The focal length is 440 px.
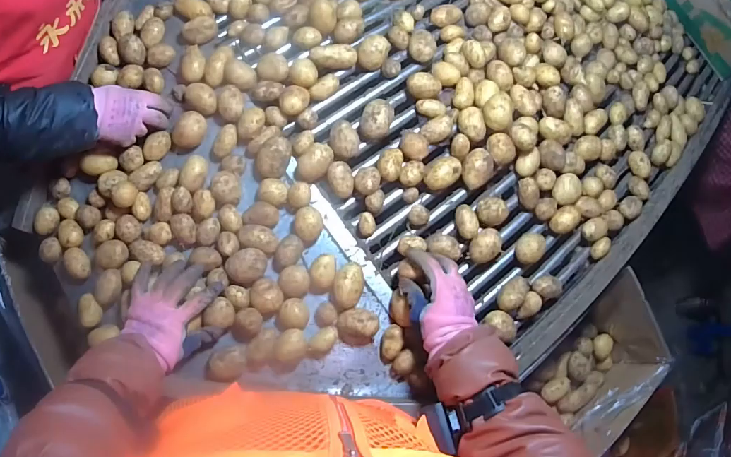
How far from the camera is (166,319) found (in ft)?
1.720

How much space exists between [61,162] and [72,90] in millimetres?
153

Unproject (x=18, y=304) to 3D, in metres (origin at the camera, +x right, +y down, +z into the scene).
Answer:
(-0.607, 0.153, 0.585)

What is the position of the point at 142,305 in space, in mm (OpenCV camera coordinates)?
(-295, 109, 523)

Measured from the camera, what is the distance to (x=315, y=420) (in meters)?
0.316

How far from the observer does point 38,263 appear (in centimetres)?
69.0

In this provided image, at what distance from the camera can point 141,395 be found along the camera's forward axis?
16.45 inches

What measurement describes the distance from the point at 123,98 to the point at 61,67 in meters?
0.145

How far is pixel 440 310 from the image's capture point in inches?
21.16

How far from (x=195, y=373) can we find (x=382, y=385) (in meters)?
0.275

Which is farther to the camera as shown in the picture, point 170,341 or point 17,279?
point 17,279

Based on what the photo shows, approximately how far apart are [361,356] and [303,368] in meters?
0.083

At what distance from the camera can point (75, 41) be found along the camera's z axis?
1.712ft

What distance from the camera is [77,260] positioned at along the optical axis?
0.537 meters

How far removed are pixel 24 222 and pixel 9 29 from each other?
1.010ft

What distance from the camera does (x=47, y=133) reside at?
0.441 metres

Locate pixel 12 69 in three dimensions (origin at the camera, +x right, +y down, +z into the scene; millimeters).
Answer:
(-491, -218, 431)

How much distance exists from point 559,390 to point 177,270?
70.1 cm

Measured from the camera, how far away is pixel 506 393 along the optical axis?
0.455 m
